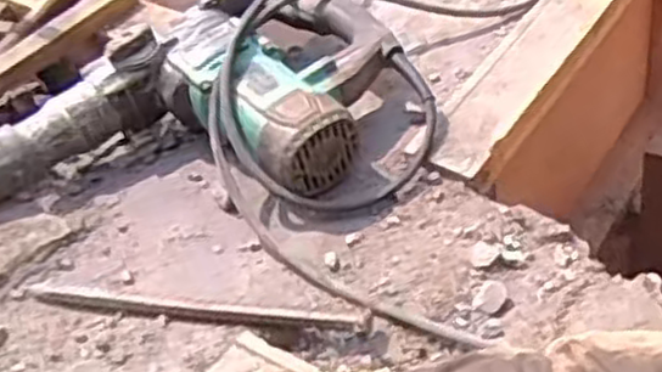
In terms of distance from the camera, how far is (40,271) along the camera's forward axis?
735 mm

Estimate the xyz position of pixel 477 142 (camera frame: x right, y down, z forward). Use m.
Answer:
(0.127, -0.037, 0.748)

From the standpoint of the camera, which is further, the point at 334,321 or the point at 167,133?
the point at 167,133

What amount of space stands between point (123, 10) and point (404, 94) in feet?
1.094

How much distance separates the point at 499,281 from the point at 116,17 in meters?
0.524

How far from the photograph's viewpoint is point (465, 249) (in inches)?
27.12

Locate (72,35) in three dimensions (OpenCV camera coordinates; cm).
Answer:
(-26.3, -15.7, 94.0)

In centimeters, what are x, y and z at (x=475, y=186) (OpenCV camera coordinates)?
(12.2, 0.0, 73.4)

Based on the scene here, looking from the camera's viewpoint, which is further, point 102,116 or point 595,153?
point 595,153

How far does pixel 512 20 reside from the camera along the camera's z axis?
2.883 feet

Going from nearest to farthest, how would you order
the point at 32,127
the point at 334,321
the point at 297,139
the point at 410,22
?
the point at 334,321
the point at 297,139
the point at 32,127
the point at 410,22

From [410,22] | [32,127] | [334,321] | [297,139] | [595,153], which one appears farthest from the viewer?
[595,153]

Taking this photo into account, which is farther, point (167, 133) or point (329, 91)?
point (167, 133)

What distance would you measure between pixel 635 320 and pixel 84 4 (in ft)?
2.162

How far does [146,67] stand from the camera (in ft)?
2.610

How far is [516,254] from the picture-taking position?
678 millimetres

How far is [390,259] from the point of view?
0.696m

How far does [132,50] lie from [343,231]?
24.7cm

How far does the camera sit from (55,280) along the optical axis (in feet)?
2.387

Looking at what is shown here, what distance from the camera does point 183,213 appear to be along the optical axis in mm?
768

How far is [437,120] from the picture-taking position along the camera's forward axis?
2.535 feet

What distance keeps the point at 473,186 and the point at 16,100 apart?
0.512 meters

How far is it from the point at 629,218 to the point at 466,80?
1.447 feet
